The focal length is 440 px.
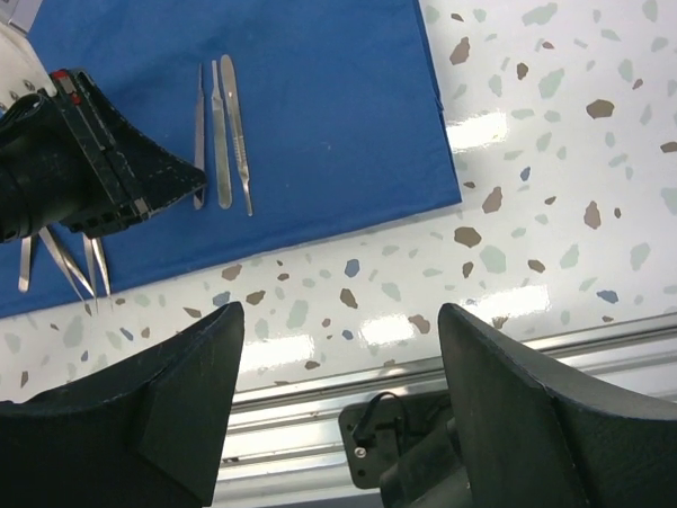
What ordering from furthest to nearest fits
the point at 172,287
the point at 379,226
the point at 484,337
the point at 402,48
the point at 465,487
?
the point at 172,287
the point at 379,226
the point at 402,48
the point at 465,487
the point at 484,337

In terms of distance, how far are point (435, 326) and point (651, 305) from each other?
16.3cm

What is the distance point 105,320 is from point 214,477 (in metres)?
0.354

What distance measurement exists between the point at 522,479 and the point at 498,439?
13mm

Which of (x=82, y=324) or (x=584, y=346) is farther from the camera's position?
(x=82, y=324)

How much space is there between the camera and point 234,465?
399 mm

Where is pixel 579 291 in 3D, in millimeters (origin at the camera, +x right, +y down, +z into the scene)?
(187, 29, 339)

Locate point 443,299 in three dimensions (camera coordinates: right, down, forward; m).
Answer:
(0.085, 0.037, 0.359)

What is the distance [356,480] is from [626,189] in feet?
1.040

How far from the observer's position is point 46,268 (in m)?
0.415

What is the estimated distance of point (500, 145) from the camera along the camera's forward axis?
34.4 centimetres

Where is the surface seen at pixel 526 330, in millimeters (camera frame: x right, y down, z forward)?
(150, 61, 348)

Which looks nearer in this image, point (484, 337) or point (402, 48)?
point (484, 337)

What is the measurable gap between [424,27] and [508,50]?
68mm

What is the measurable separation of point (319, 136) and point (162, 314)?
215mm

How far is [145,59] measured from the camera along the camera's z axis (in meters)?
0.382

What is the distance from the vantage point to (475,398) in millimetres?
108

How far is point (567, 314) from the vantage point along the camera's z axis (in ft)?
1.121

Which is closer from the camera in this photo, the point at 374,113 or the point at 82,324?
the point at 374,113

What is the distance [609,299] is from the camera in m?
0.335

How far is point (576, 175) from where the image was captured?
1.098 feet

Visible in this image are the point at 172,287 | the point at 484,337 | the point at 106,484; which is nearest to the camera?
the point at 106,484

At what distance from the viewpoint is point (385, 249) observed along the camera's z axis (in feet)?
1.198
